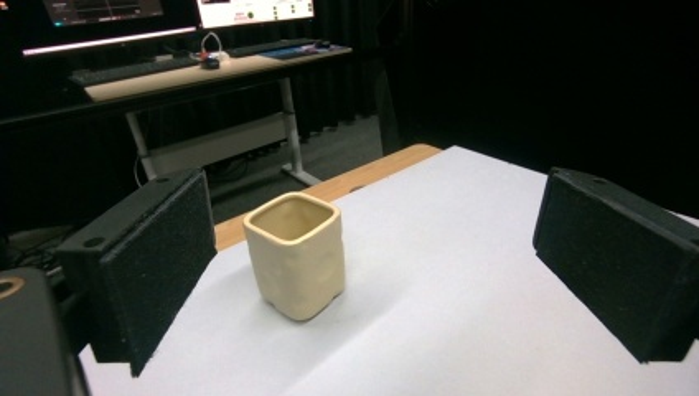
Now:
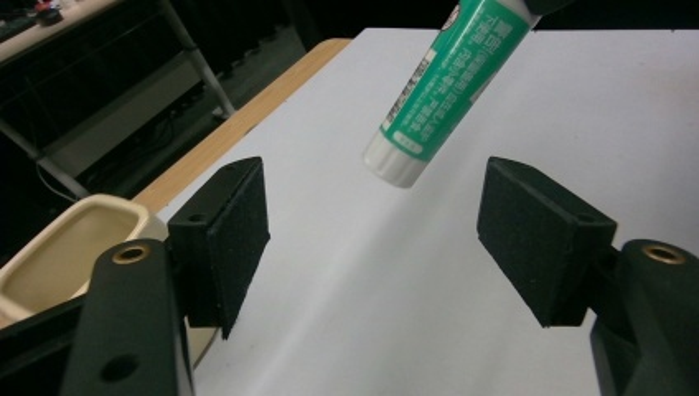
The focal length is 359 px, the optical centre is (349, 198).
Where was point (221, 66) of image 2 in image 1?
[302, 132]
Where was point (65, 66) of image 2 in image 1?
[188, 96]
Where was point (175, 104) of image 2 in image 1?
[253, 150]
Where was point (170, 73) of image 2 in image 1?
[265, 125]
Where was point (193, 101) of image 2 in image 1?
[269, 152]
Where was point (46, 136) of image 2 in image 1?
[152, 142]
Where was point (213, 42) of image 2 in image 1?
[303, 112]
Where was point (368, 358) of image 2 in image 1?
[436, 342]
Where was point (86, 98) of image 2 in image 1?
[192, 123]
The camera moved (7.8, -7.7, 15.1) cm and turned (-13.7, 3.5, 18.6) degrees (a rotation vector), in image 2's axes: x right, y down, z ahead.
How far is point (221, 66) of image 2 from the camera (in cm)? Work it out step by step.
Match in image 1: (302, 132)
Lens distortion: small
Corrected for the turn = (302, 132) rotated by (13.7, -3.5, -18.6) degrees = (241, 62)
Shift in x = 241 - 221 = 20 px
Pixels from centre = 241 - 349 = -108 px
Depth = (focal length · move right - pixels from centre · move ahead) / shift = (359 · 7.8 - (-108) · 15.1) / 20 = (2800.2 - (-1630.8)) / 20 = 4431 / 20 = 221.6 cm
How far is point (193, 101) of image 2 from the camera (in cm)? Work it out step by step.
Match in image 1: (269, 152)
Lens distortion: small
Corrected for the turn = (269, 152) rotated by (13.7, -3.5, -18.6) degrees = (215, 95)
Shift in x = 215 - 193 = 22 px
Pixels from centre = 215 - 349 = -134 px
Depth = (focal length · move right - pixels from centre · move ahead) / shift = (359 · 7.8 - (-134) · 15.1) / 22 = (2800.2 - (-2023.4)) / 22 = 4823.6 / 22 = 219.3 cm
